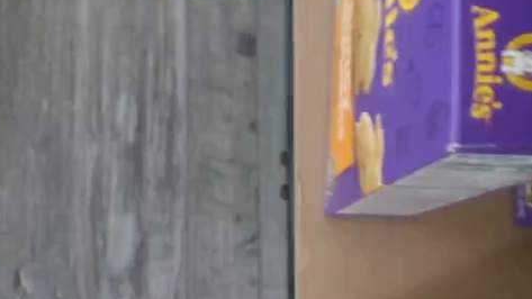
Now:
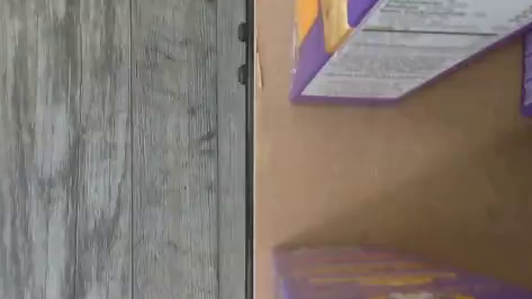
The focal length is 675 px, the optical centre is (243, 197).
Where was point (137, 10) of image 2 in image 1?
[193, 136]
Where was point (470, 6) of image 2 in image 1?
[470, 178]
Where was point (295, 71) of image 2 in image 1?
[330, 194]
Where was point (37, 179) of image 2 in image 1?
[108, 276]
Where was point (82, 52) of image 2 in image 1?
[147, 170]
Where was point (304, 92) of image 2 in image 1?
[338, 211]
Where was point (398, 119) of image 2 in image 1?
[413, 230]
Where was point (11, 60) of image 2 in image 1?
[89, 177]
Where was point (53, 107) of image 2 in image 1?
[122, 216]
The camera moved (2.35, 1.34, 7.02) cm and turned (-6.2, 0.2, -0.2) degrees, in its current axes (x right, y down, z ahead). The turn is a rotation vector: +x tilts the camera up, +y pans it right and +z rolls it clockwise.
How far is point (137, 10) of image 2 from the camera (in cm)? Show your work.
Same point in image 1: (193, 136)
Lens distortion: small
Corrected for the turn = (193, 136) rotated by (6.2, -0.2, 0.2) degrees = (190, 61)
Shift in x = 190 - 137 = 53 px
Pixels from centre = 190 - 243 = -53 px
Depth = (focal length * move right - pixels from centre * move ahead) / shift = (675 * 2.35 - (-53) * 7.02) / 53 = (1586.25 - (-372.06)) / 53 = 1958.31 / 53 = 36.9 cm
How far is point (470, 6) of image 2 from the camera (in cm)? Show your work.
Same point in image 1: (470, 178)
Lens distortion: small
Corrected for the turn = (470, 178) rotated by (6.2, -0.2, 0.2) degrees = (470, 105)
Shift in y = 105 - 6 = 99 px
Pixels from centre = 105 - 197 = -92 px
Depth = (focal length * move down - pixels from centre * move ahead) / shift = (675 * 1.34 - (-92) * 7.02) / 99 = (904.5 - (-645.84)) / 99 = 1550.34 / 99 = 15.7 cm
